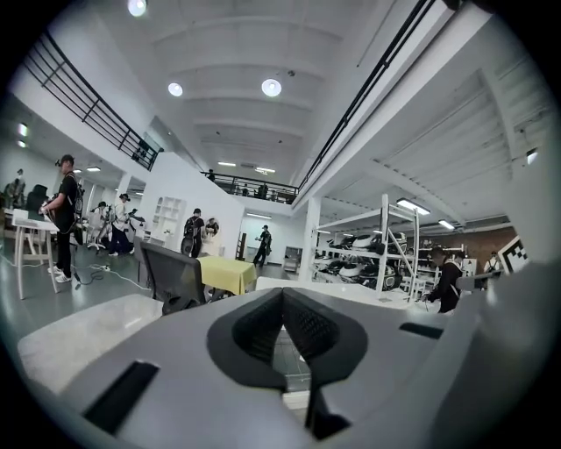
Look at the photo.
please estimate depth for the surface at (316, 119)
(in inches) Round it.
around 146 in
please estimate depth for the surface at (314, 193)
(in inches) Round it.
around 114 in
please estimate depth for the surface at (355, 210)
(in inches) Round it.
around 148 in
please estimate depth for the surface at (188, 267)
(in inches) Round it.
around 24 in
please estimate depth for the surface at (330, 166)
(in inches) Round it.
around 85 in
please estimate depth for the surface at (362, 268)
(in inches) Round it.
around 58 in
